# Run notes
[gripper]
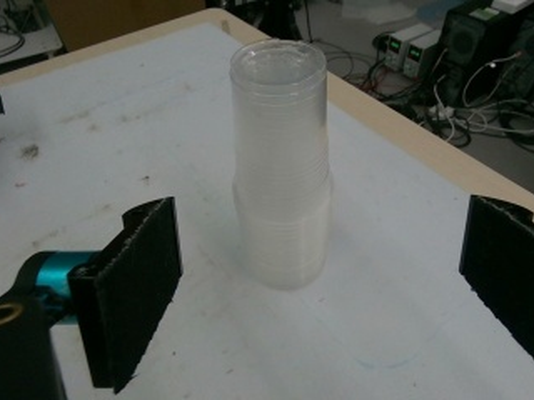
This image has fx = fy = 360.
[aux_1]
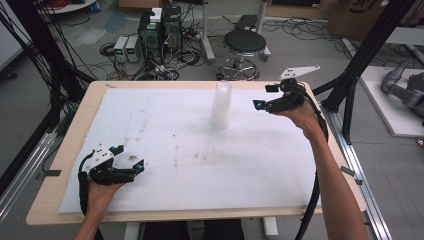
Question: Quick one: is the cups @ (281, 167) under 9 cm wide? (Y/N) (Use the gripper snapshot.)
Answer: Y

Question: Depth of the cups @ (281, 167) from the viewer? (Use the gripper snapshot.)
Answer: Approx. 20.2 cm

